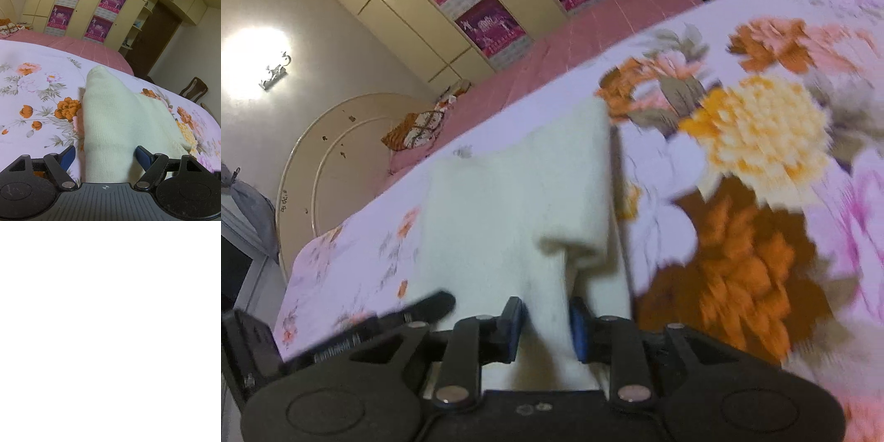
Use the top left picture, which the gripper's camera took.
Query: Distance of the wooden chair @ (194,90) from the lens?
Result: 199.7 cm.
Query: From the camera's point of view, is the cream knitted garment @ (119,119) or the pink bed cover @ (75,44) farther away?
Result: The pink bed cover.
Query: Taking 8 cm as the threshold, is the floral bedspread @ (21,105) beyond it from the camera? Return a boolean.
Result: True
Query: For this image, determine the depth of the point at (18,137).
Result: 13.2 cm.
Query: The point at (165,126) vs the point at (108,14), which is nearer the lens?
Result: The point at (165,126).
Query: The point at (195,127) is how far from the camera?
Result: 40.7 cm.
